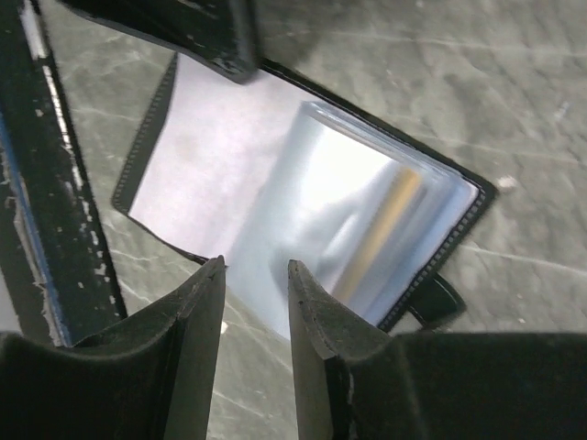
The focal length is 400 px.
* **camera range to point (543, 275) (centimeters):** 15.8
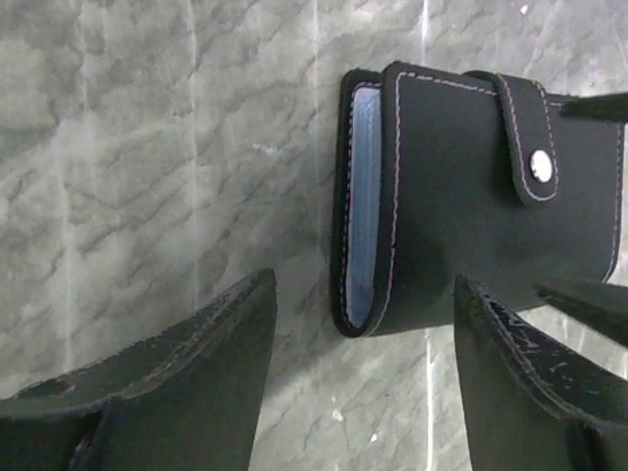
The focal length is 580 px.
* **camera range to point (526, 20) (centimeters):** 20.1
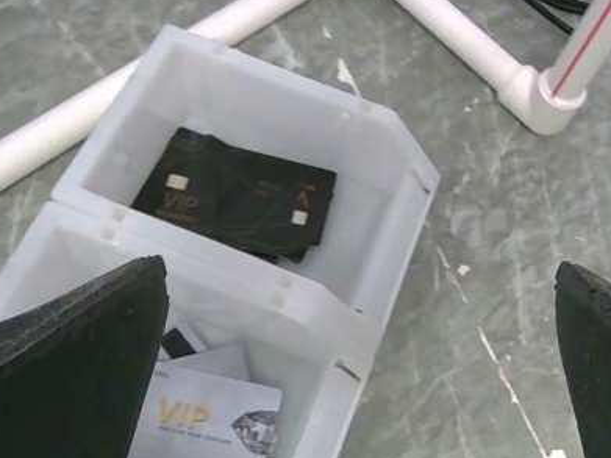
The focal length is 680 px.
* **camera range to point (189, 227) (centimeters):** 41.6
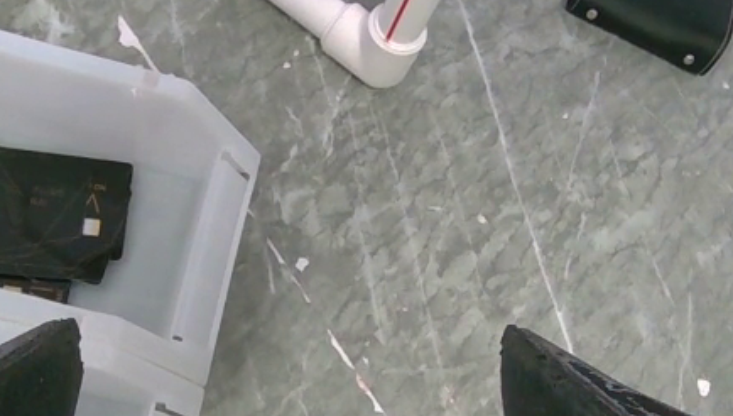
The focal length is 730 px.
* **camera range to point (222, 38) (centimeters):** 42.6
